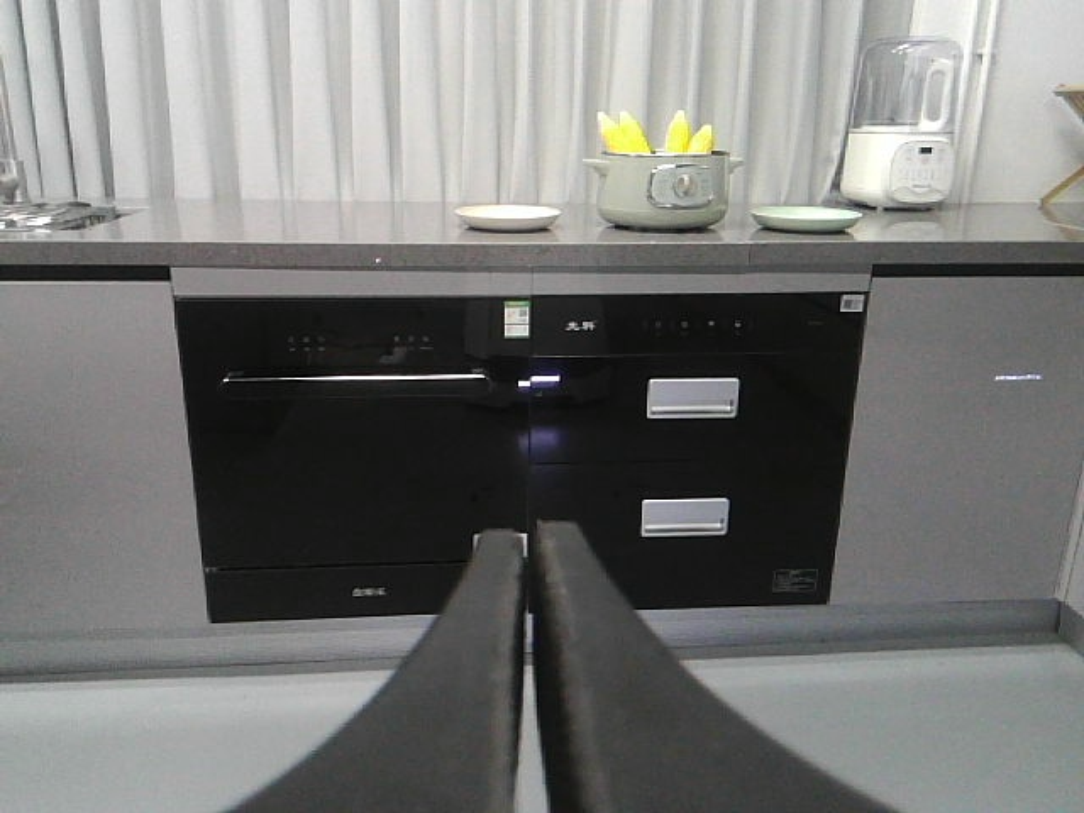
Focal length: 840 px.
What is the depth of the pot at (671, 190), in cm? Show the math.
Actual size ≈ 23.0 cm
Endpoints: (599, 192), (727, 190)
Size in the image = √((727 - 599)² + (192 - 190)²) = 128 px
Depth = focal length · actual size / size in the image = 840 · 23.0 / 128 = 150.9 cm
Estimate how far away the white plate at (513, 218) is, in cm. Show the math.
Actual size ≈ 17.1 cm
Endpoints: (461, 218), (556, 218)
Size in the image = 556 - 461 = 95 px
Depth = focal length · actual size / size in the image = 840 · 17.1 / 95 = 151.2 cm
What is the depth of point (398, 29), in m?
1.886
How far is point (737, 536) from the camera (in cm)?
159.5
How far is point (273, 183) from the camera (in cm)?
195.6
